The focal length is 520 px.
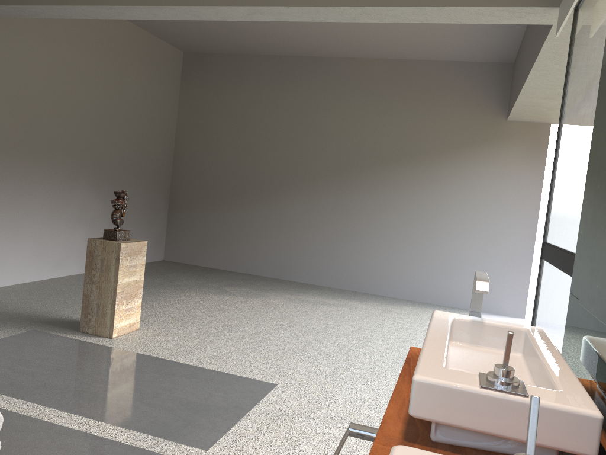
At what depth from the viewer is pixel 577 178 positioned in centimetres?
348

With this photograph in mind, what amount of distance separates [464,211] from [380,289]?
1430 millimetres

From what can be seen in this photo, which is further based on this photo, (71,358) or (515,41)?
(515,41)

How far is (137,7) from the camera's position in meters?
3.53

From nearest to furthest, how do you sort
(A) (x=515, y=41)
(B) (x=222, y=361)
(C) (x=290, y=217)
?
(B) (x=222, y=361)
(A) (x=515, y=41)
(C) (x=290, y=217)

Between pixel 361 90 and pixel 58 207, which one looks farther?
pixel 361 90

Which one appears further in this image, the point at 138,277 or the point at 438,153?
the point at 438,153

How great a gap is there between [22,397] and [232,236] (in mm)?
4714

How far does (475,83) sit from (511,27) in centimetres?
130

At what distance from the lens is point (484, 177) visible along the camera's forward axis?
6.34m

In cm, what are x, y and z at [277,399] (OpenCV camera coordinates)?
(-15, 102, 303)

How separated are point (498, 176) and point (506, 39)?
1.61 metres

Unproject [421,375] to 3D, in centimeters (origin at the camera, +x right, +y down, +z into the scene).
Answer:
(24, 31, 107)

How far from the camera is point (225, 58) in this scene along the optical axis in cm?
730

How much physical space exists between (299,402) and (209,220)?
4.72 metres

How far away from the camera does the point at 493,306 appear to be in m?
6.34

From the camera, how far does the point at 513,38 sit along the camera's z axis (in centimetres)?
538

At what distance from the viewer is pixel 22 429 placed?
2.37 metres

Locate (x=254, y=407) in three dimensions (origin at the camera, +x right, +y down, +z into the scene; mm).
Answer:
(-268, 1017, 2878)

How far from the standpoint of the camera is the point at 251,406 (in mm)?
2890

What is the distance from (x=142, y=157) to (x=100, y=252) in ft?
10.8

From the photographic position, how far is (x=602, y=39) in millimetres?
5225

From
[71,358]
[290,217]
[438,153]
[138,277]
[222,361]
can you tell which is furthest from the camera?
[290,217]
